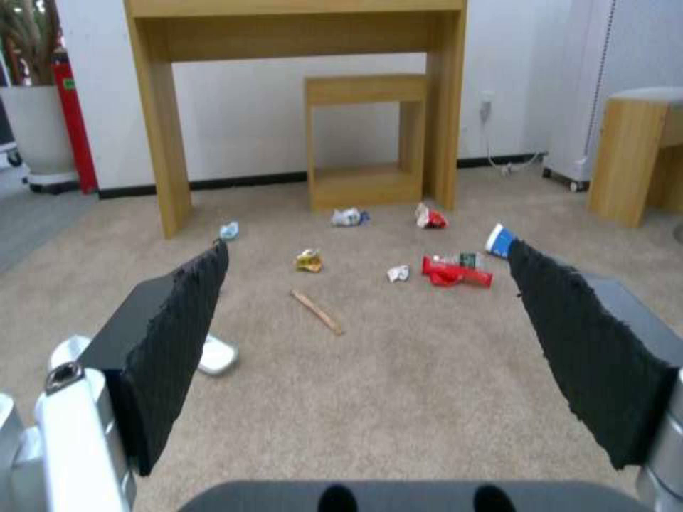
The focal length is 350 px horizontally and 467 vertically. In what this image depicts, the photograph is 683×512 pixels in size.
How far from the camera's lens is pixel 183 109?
194.9 cm

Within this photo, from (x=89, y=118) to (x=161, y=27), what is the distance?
2.289 feet

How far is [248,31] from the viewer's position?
1641 millimetres

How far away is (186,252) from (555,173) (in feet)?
6.583

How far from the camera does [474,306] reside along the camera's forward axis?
1.023 m

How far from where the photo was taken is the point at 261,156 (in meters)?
2.077

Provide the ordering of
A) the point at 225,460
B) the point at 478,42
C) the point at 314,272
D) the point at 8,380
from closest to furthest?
the point at 225,460 → the point at 8,380 → the point at 314,272 → the point at 478,42

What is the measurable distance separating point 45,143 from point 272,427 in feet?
7.300

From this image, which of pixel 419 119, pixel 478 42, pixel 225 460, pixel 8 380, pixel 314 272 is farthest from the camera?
pixel 478 42

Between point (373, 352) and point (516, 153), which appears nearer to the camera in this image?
point (373, 352)

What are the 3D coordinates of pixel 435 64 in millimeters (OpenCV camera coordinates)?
(453, -698, 1663)

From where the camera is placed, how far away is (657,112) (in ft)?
4.379

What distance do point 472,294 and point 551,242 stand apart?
517 millimetres

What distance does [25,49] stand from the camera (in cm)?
203.2

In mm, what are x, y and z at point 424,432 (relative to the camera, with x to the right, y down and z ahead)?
(165, 270, 691)

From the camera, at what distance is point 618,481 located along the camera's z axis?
59.2 cm

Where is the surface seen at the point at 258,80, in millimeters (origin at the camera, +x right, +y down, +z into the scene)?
(-487, -753, 1964)

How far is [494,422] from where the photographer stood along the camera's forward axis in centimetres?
70.0

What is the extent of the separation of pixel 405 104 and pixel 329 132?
0.483m

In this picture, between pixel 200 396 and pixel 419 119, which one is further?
pixel 419 119

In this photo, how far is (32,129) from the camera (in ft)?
6.508

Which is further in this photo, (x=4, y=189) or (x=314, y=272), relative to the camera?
(x=4, y=189)

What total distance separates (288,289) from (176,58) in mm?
1134
